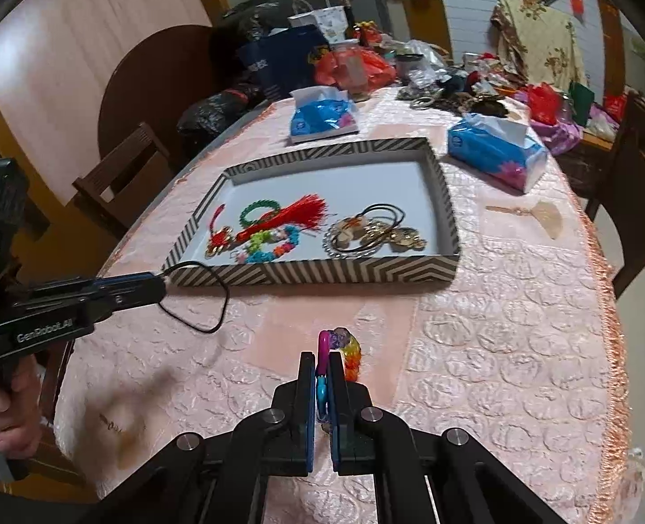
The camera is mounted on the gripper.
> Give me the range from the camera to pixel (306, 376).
Around 9.4 cm.
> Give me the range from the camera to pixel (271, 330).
Around 24.5 cm.
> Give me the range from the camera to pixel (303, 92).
Around 46.7 cm.
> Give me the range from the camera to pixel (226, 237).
Around 33.8 cm.
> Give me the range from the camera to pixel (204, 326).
Around 26.8 cm.
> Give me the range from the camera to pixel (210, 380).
Around 22.4 cm.
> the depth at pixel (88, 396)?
Around 23.8 cm.
